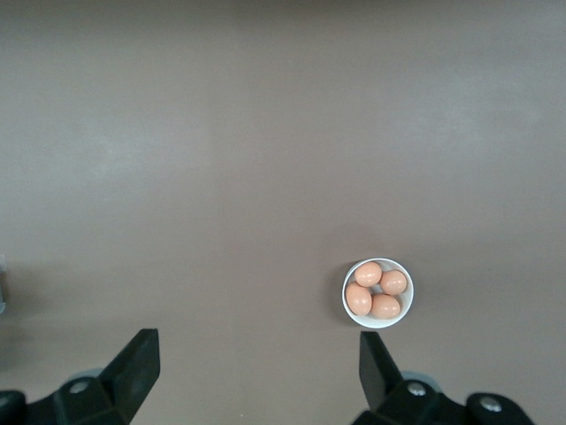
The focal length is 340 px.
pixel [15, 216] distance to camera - 0.581 metres
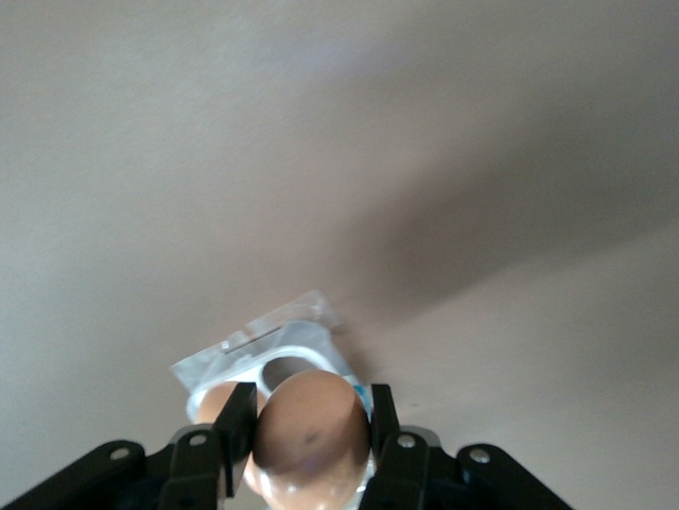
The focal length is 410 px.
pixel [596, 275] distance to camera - 0.244 metres
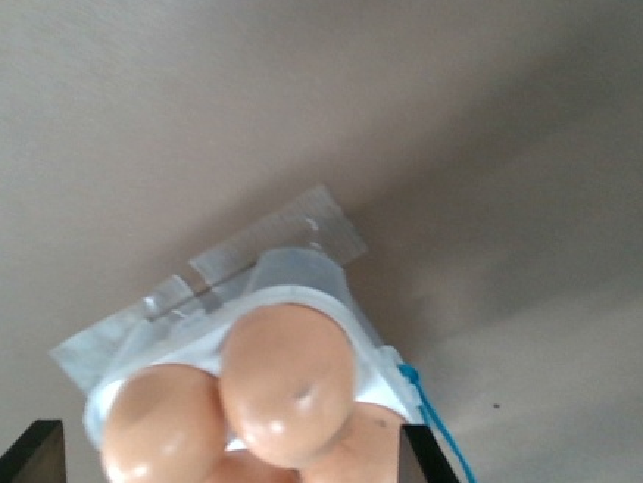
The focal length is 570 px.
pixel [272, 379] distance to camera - 0.159 metres
